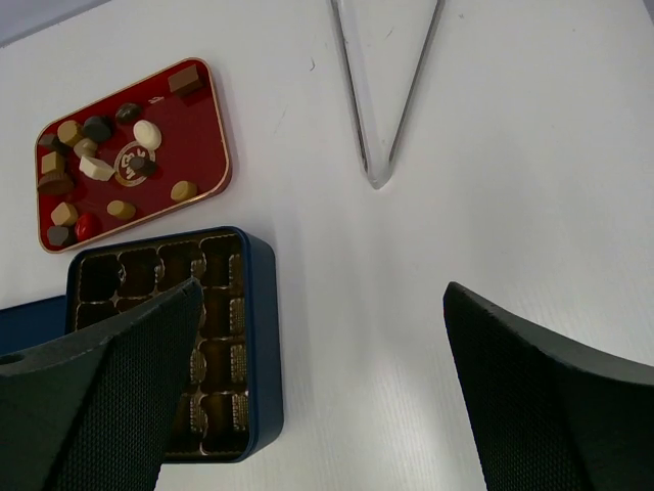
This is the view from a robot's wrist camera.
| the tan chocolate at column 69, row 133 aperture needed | 2.9 cm |
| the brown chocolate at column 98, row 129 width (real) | 3.1 cm |
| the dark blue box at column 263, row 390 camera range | 30.9 cm |
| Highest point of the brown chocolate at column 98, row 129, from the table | 2.5 cm |
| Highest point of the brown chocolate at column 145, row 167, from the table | 1.7 cm |
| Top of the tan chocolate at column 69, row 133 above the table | 2.1 cm |
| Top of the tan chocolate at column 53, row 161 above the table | 1.9 cm |
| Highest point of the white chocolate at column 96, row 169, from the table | 2.7 cm |
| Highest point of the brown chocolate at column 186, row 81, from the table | 1.9 cm |
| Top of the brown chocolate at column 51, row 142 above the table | 2.3 cm |
